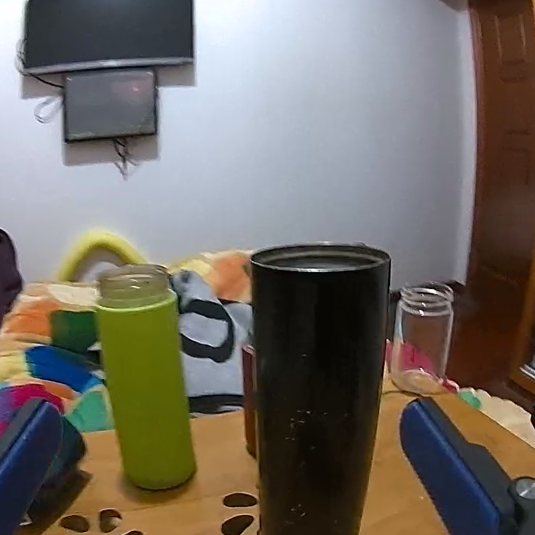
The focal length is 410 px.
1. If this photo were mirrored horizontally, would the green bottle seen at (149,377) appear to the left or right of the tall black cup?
right
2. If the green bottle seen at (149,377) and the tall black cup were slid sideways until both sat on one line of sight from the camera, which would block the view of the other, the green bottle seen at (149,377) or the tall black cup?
the tall black cup
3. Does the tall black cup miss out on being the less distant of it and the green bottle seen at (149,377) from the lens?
no
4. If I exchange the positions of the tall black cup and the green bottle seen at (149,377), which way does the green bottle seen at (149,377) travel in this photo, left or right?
right
